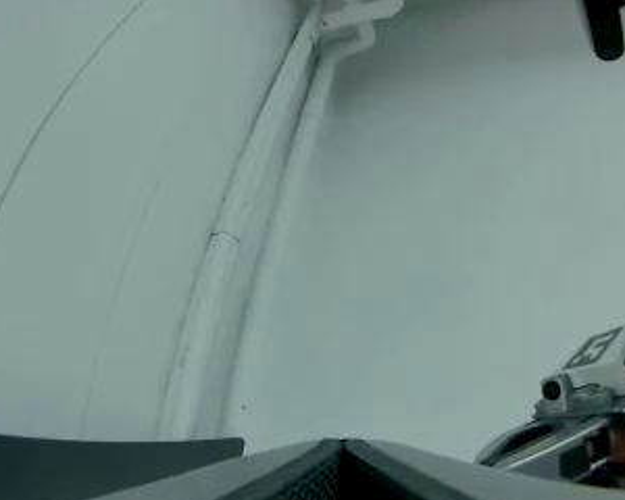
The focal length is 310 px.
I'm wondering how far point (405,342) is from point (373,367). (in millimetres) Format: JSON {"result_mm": 130}
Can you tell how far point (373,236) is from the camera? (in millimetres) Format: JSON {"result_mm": 1170}
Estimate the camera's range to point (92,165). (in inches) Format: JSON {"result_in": 25.4}
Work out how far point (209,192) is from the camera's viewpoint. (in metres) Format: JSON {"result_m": 0.952}
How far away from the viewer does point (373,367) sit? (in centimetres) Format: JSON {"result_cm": 94.4}
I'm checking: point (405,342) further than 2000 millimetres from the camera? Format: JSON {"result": false}
